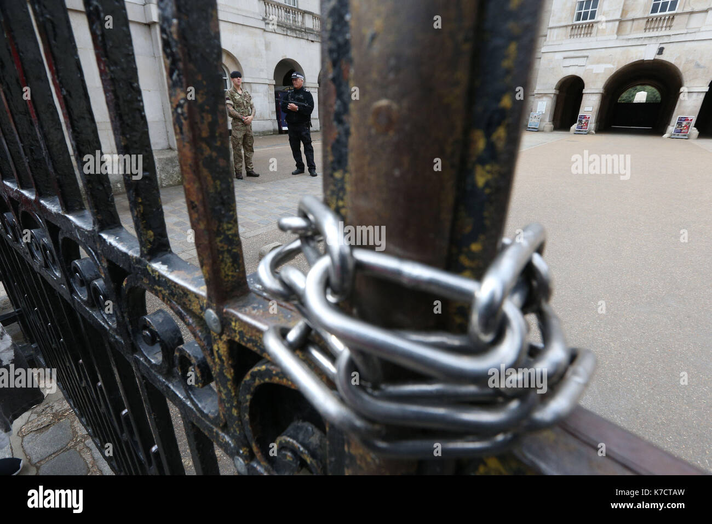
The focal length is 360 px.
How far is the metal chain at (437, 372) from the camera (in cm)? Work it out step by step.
Endpoints: (269, 355), (592, 355)
Physical size ≈ 28.4 cm
Size in the image = 592 − 269 = 323 px
Distance from the camera = focal length × physical size ÷ size in the image = 360 × 28.4 ÷ 323 = 31.7 cm
